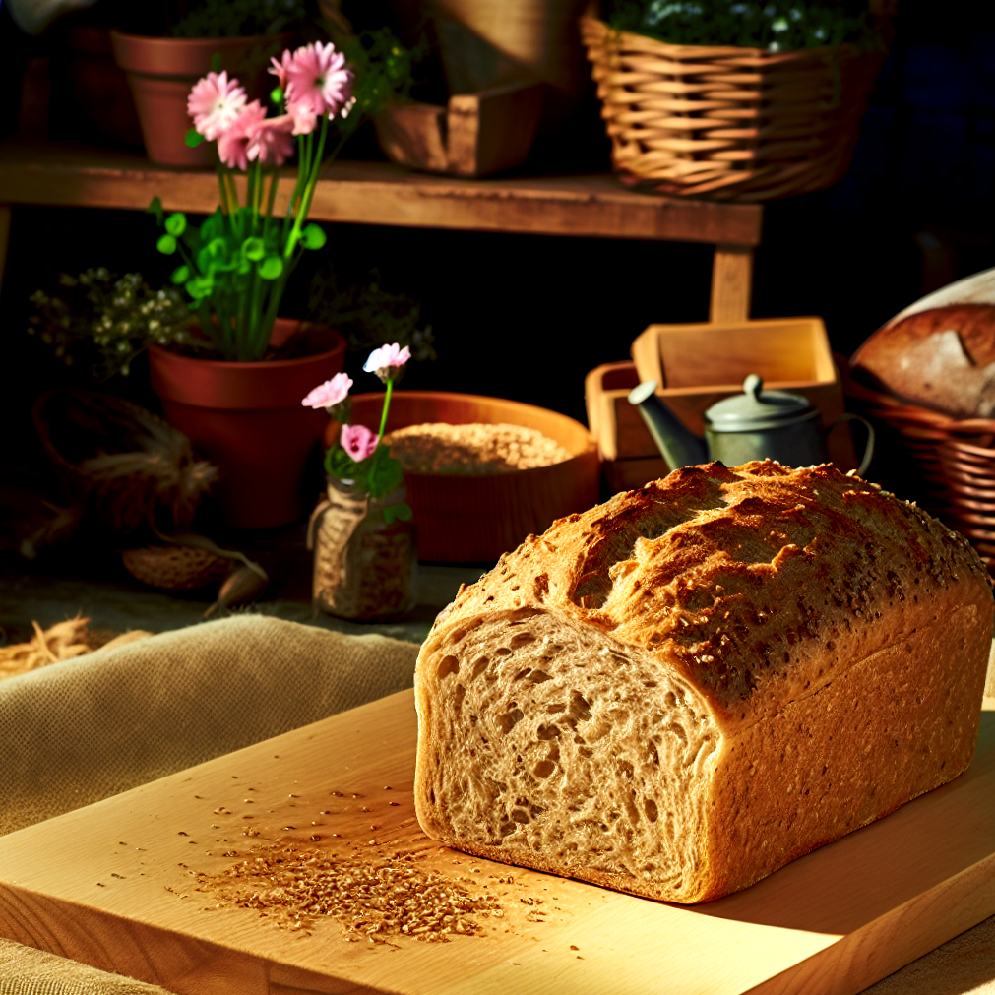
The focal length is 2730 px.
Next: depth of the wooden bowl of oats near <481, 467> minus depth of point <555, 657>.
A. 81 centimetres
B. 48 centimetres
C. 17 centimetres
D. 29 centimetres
B

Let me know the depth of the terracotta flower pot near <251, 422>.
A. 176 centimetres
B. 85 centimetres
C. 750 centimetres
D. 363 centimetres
A

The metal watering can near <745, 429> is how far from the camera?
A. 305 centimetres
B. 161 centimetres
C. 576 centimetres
B

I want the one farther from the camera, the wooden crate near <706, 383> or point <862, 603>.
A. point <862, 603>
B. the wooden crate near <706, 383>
B

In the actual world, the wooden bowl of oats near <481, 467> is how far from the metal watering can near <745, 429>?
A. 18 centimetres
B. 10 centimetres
A

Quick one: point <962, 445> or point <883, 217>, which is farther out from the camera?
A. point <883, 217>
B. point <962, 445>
A

